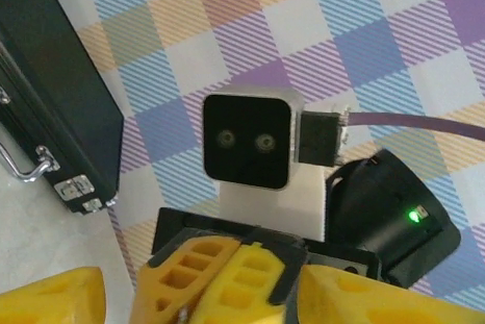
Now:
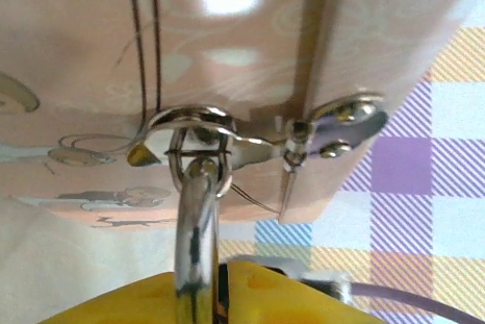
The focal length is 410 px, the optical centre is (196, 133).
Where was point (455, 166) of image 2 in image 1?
[309, 74]
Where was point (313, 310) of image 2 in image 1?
on the gripper
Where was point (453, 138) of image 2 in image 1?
[298, 50]
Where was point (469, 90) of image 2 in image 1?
[296, 2]
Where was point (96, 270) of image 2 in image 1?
out of view
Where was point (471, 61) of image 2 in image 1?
out of view
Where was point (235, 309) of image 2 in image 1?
on the gripper
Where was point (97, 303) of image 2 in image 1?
on the gripper
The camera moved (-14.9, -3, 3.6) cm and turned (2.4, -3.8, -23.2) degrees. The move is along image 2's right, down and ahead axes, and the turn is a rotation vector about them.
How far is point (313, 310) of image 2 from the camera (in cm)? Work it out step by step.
In image 1: it moves with the camera, so can't triangulate
Estimated depth ≈ 7.0 cm
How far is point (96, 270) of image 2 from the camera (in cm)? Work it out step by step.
In image 1: out of view, so can't triangulate
Estimated depth ≈ 22.9 cm
